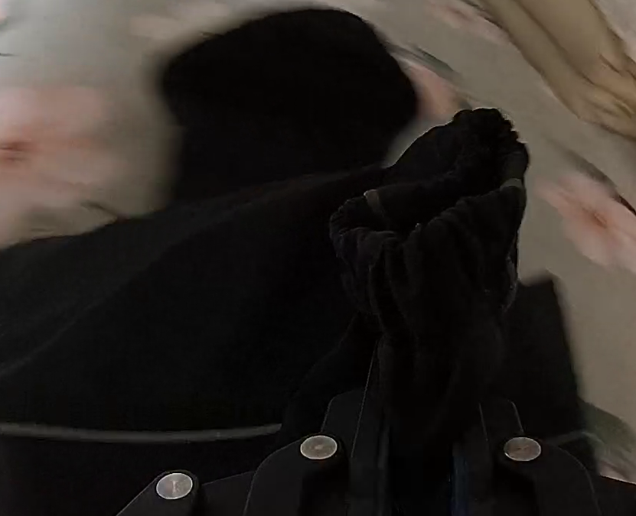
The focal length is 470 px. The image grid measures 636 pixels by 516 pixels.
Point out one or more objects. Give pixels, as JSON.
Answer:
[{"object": "floral bedspread", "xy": [14, 32]}, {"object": "large black hooded jacket", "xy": [76, 322]}]

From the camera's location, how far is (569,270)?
0.512m

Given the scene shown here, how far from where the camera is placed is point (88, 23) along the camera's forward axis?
0.540 metres

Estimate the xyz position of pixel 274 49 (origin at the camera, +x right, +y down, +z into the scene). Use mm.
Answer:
(-47, -190, 411)

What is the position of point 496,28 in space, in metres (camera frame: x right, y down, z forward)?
(0.403, -0.549, 0.978)

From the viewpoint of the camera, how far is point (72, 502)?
0.166m

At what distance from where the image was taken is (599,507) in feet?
0.181

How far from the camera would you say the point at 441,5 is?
95.1cm

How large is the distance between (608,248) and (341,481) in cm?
63.1

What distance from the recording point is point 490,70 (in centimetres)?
79.9

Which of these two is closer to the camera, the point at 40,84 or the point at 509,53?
the point at 40,84

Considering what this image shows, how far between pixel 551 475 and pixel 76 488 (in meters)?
0.187

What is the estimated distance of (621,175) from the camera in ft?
2.352

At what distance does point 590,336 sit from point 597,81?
55.6cm

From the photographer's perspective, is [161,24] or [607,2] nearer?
[161,24]

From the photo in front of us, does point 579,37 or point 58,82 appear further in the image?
point 579,37

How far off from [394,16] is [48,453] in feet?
2.903

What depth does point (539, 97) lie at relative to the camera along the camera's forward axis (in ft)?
2.628
